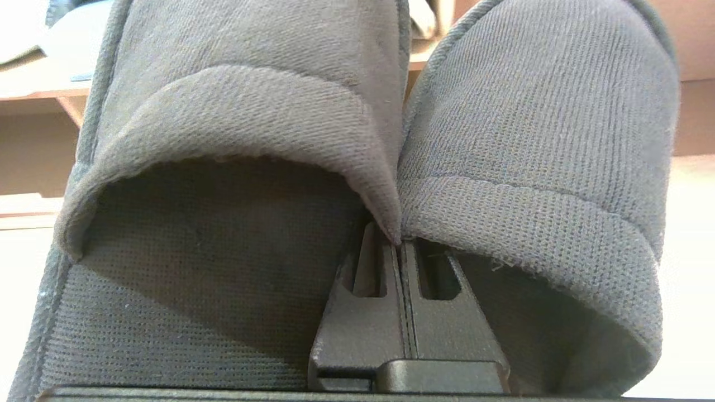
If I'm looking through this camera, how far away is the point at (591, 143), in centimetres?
11.7

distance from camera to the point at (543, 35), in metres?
0.139

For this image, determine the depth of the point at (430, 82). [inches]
6.0

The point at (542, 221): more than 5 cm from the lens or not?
Yes.

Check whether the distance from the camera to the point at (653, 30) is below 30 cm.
Yes.

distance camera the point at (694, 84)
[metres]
1.275

